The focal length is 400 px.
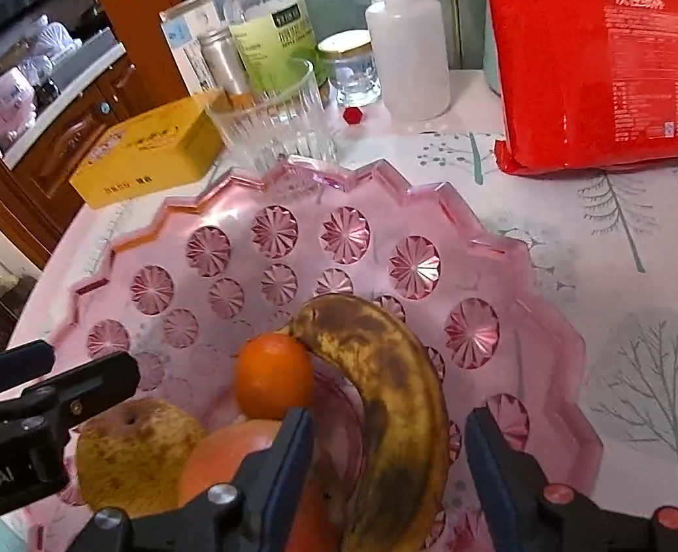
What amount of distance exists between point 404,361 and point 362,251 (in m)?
0.07

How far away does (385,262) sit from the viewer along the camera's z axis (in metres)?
0.20

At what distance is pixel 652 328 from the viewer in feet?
0.56

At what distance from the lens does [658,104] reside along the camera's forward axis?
189 millimetres

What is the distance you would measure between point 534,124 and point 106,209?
0.43 m

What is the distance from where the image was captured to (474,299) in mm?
157

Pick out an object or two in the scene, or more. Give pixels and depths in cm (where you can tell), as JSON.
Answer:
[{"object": "reddish-orange apple", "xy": [230, 461]}, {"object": "brown-spotted banana", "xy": [393, 418], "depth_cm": 13.7}, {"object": "small orange mandarin", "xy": [275, 376], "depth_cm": 16.8}]

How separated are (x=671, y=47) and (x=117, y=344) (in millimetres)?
405

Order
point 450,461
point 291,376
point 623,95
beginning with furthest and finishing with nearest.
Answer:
1. point 623,95
2. point 291,376
3. point 450,461

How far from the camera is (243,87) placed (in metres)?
0.39

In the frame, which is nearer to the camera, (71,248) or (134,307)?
(134,307)

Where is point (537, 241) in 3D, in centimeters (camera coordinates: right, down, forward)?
(12.1, -2.3, 22.6)

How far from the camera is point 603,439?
149mm

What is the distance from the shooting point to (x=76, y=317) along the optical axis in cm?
20.7

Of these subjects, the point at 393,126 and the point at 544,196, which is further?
the point at 393,126

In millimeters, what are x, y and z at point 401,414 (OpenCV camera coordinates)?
(22, 50, 137)

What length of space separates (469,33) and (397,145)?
0.621 feet

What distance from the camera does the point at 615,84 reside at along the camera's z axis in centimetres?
18.8
